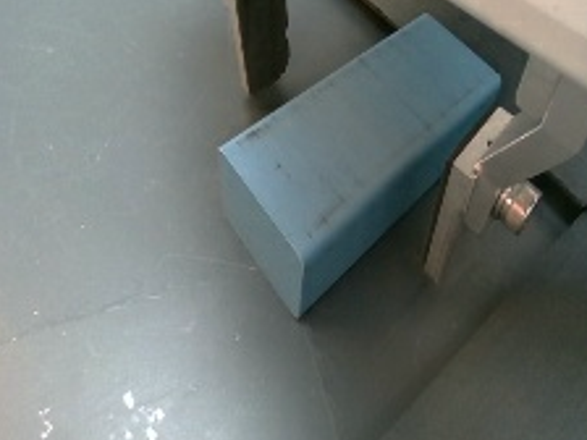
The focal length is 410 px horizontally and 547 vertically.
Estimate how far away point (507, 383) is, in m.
0.102
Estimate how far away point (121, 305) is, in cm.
12.4
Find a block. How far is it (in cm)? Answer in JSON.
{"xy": [310, 187], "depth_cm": 11.9}
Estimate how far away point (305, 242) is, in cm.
11.0
